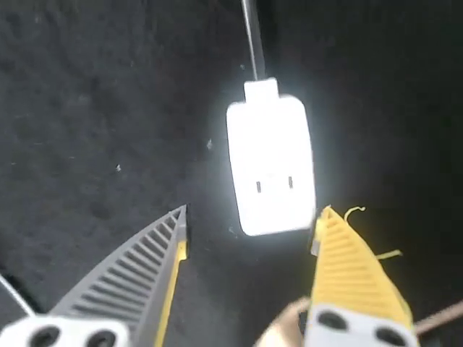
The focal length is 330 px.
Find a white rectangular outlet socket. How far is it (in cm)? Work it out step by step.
Position in the image: (268, 128)
Endpoints: (260, 81), (281, 230)
Span in pixels = √((281 - 260)² + (230 - 81)²) = 150 px
Physical span ≈ 5.9 cm
Distance from the camera = focal length · physical span / span in pixels = 330 · 5.9 / 150 = 13.0 cm
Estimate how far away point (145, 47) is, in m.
0.13
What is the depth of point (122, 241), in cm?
15.7
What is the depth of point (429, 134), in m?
0.14
